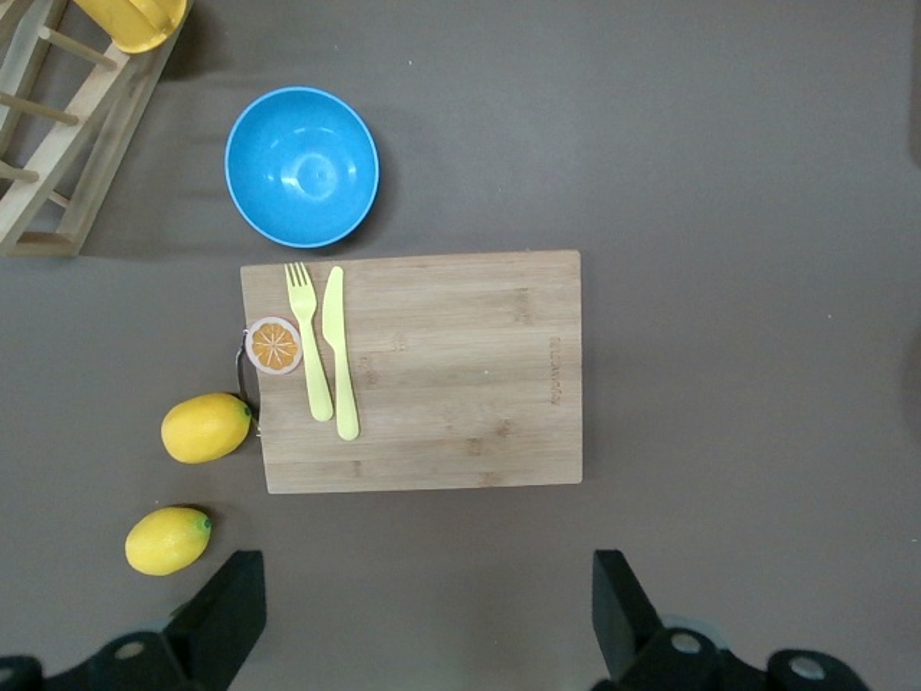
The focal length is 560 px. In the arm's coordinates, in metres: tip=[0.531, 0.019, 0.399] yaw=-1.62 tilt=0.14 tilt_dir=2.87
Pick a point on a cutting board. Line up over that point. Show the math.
Cutting board: pixel (465, 341)
Spot straight below the gripper: (466, 327)
Offset right in the picture ≈ -0.001 m
Offset up in the picture ≈ -0.014 m
Picture right, in the arm's axes = (cos(yaw), sin(yaw)) = (cos(-1.62), sin(-1.62)) = (-0.049, -0.999)
Picture up, in the arm's axes = (-sin(yaw), cos(yaw)) = (0.999, -0.049)
Move = offset right × picture right + offset up × picture up = -0.001 × (-0.049, -0.999) + (-0.014) × (0.999, -0.049) = (-0.014, 0.002) m
New position = tip + move = (0.531, 0.019) + (-0.014, 0.002) = (0.517, 0.021) m
Length of the move = √((-0.014)² + 0.002²) = 0.014 m
Lined up to begin with (within 0.02 m)? 0.014 < 0.02, so yes
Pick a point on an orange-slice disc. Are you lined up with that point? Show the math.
Orange-slice disc: pixel (274, 339)
Spot straight below the gripper: (466, 327)
Offset right in the picture ≈ -0.190 m
Offset up in the picture ≈ -0.008 m
Picture right, in the arm's axes = (cos(yaw), sin(yaw)) = (cos(-1.62), sin(-1.62)) = (-0.049, -0.999)
Picture up, in the arm's axes = (-sin(yaw), cos(yaw)) = (0.999, -0.049)
Move = offset right × picture right + offset up × picture up = -0.190 × (-0.049, -0.999) + (-0.008) × (0.999, -0.049) = (0.001, 0.190) m
New position = tip + move = (0.531, 0.019) + (0.001, 0.190) = (0.532, 0.209) m
Length of the move = √(0.001² + 0.190²) = 0.190 m
Lined up (within 0.02 m)? 0.190 ≥ 0.02, so no
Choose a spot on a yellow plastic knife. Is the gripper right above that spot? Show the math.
Yellow plastic knife: pixel (334, 301)
Spot straight below the gripper: (466, 327)
Offset right in the picture ≈ -0.128 m
Offset up in the picture ≈ 0.028 m
Picture right, in the arm's axes = (cos(yaw), sin(yaw)) = (cos(-1.62), sin(-1.62)) = (-0.049, -0.999)
Picture up, in the arm's axes = (-sin(yaw), cos(yaw)) = (0.999, -0.049)
Move = offset right × picture right + offset up × picture up = -0.128 × (-0.049, -0.999) + 0.028 × (0.999, -0.049) = (0.034, 0.127) m
New position = tip + move = (0.531, 0.019) + (0.034, 0.127) = (0.565, 0.146) m
Length of the move = √(0.034² + 0.127²) = 0.131 m
Lined up (within 0.02 m)? 0.131 ≥ 0.02, so no
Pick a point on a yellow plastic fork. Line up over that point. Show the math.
Yellow plastic fork: pixel (302, 295)
Spot straight below the gripper: (466, 327)
Offset right in the picture ≈ -0.158 m
Offset up in the picture ≈ 0.034 m
Picture right, in the arm's axes = (cos(yaw), sin(yaw)) = (cos(-1.62), sin(-1.62)) = (-0.049, -0.999)
Picture up, in the arm's axes = (-sin(yaw), cos(yaw)) = (0.999, -0.049)
Move = offset right × picture right + offset up × picture up = -0.158 × (-0.049, -0.999) + 0.034 × (0.999, -0.049) = (0.042, 0.156) m
New position = tip + move = (0.531, 0.019) + (0.042, 0.156) = (0.573, 0.175) m
Length of the move = √(0.042² + 0.156²) = 0.162 m
Lined up to begin with (within 0.02 m)? 0.162 ≥ 0.02, so no
